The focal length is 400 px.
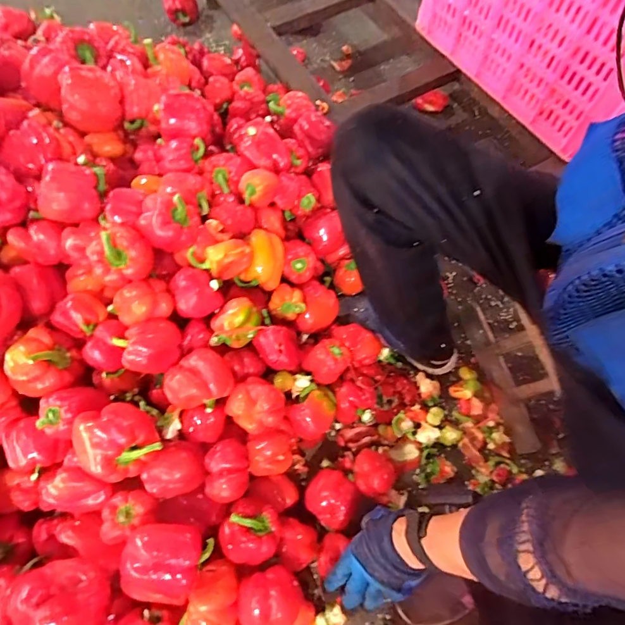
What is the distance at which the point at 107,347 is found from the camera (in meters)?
0.569

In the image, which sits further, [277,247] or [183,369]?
[277,247]

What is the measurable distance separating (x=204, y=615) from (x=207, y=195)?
1.898ft

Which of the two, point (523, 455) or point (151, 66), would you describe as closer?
point (523, 455)

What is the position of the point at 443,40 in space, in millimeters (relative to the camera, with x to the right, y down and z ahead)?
(290, -604, 892)

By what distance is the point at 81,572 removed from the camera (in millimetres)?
480

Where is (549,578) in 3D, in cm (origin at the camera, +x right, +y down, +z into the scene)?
(16.2, 18.2, 27.5)

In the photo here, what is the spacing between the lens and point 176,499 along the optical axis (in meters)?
0.551

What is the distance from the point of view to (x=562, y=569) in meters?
0.268

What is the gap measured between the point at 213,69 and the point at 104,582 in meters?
0.999

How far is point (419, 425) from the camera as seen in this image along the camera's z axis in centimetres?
67.8

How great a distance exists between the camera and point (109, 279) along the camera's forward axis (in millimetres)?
560

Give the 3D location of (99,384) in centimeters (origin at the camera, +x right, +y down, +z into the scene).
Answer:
(-31.9, 10.8, 60.1)

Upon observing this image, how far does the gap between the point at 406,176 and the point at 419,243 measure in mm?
93

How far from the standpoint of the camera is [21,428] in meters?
0.550

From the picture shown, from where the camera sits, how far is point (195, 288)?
1.884ft

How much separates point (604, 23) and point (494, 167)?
40.0cm

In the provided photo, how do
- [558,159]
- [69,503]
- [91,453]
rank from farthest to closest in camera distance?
[558,159], [69,503], [91,453]

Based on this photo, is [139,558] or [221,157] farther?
[221,157]

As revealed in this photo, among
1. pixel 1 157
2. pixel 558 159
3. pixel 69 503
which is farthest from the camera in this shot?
pixel 558 159

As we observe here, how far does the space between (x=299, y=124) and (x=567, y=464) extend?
76.5 cm

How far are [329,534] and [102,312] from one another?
1.552ft

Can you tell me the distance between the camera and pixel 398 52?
1.108 meters
